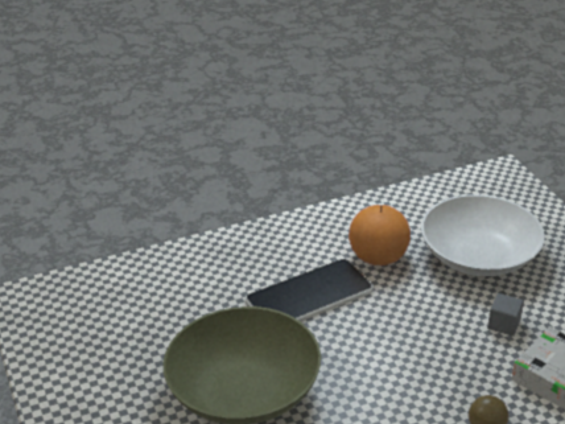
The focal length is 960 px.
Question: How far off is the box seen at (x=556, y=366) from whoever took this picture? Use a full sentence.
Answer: By my estimate, the box seen at (x=556, y=366) is 102.9cm from the camera.

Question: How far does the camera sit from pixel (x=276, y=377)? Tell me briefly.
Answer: Pixel (x=276, y=377) has a depth from the camera of 106.6cm.

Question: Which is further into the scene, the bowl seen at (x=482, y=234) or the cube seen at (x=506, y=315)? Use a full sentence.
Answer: Of the two, the bowl seen at (x=482, y=234) and the cube seen at (x=506, y=315), the farther is the bowl.

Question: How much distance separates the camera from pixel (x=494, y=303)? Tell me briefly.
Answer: From the lens, pixel (x=494, y=303) is about 111.1cm away.

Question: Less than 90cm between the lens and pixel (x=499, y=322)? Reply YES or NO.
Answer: NO

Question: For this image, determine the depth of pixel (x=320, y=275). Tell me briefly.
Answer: The depth at pixel (x=320, y=275) is 120.0cm.

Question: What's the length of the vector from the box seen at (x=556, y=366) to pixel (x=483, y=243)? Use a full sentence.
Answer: A straight line from the box seen at (x=556, y=366) to pixel (x=483, y=243) would be 25.8cm long.

